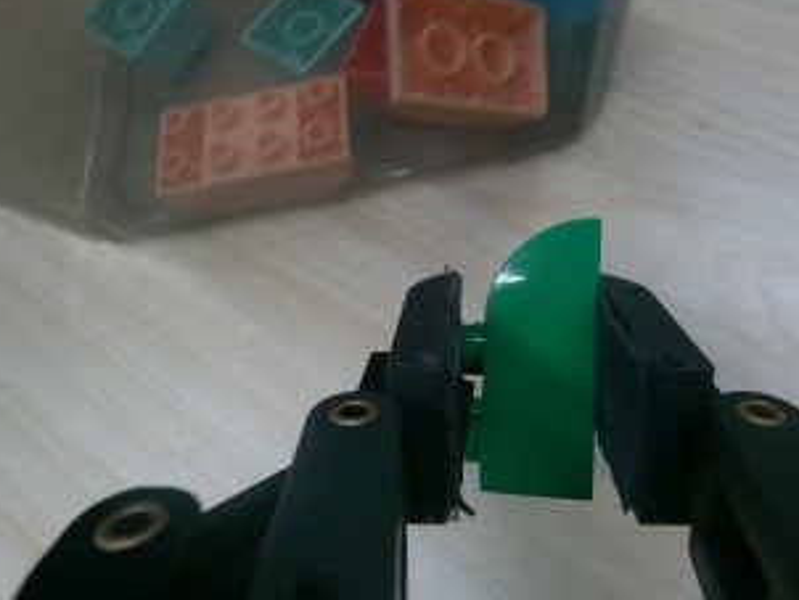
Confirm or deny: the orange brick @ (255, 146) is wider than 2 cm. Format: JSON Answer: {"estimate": true}
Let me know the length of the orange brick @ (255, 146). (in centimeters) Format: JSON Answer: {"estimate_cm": 6.1}
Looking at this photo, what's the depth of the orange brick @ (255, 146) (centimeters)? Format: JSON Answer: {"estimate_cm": 17.8}
